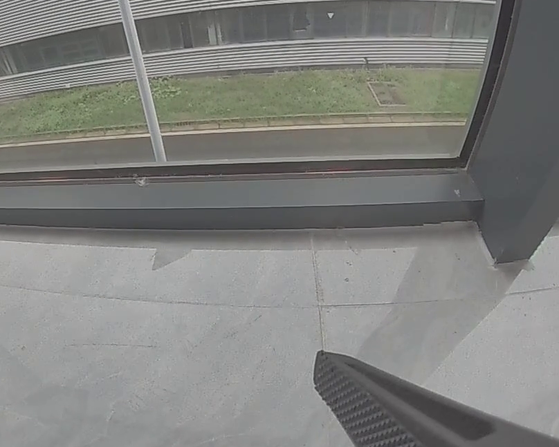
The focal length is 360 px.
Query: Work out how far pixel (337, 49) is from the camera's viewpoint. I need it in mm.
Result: 443 mm
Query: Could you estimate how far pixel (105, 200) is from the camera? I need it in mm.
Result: 494 mm
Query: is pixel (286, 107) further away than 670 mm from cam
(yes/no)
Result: no
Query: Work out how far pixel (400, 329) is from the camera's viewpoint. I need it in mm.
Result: 445 mm
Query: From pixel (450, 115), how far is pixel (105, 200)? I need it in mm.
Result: 528 mm
